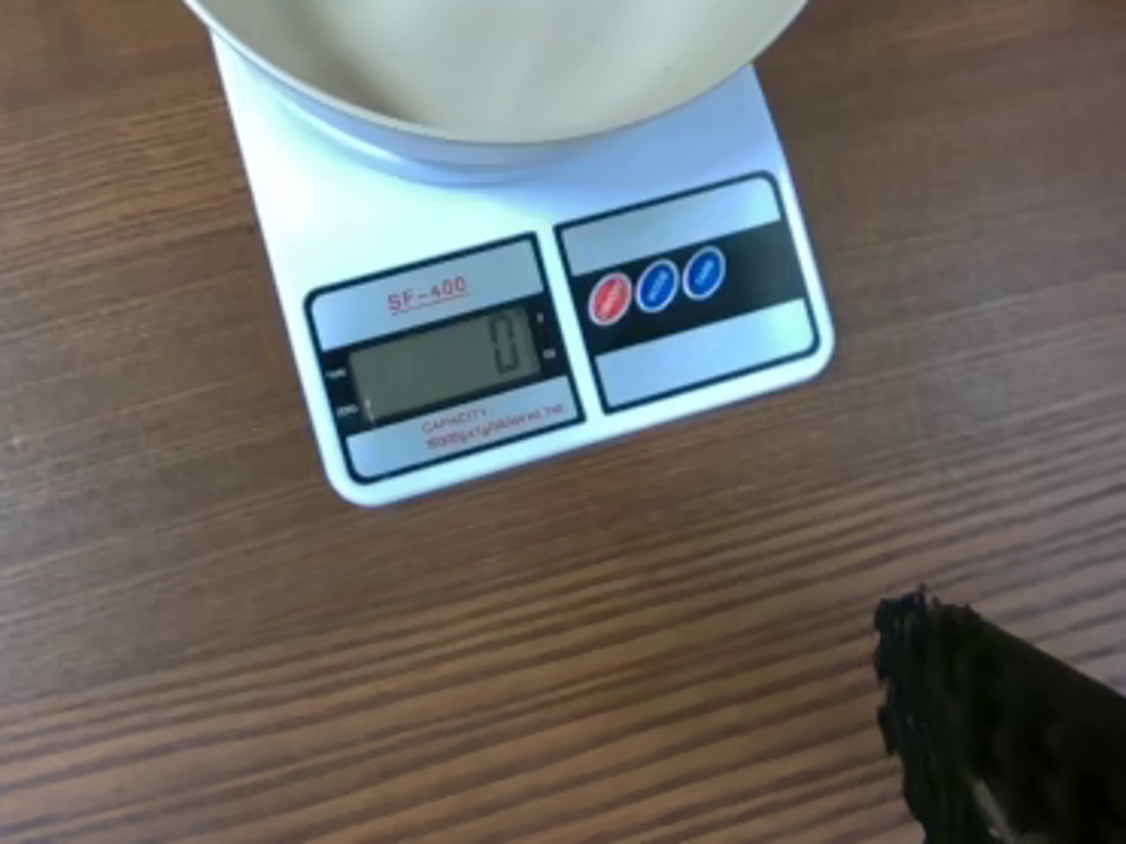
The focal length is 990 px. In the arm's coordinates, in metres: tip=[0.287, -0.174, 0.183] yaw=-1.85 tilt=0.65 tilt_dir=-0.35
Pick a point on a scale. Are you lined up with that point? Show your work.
Scale: at (529, 314)
Where the gripper would land if lowered vertically: (405, 544)
Error right in the picture ~ 0.034 m
Error up in the picture ~ 0.064 m
Picture right, in the arm's axes = (cos(yaw), sin(yaw)) = (cos(-1.85), sin(-1.85)) = (-0.276, -0.961)
Picture up, in the arm's axes = (-sin(yaw), cos(yaw)) = (0.961, -0.276)
Move = error right * picture right + error up * picture up = 0.034 * (-0.276, -0.961) + 0.064 * (0.961, -0.276) = (0.052, -0.050) m
Goal = tip + move = (0.287, -0.174) + (0.052, -0.050) = (0.339, -0.224) m
Distance to move = sqrt(0.052**2 + (-0.050)**2) = 0.072 m
Lined up (within 0.02 m)? 0.072 >= 0.02, so no
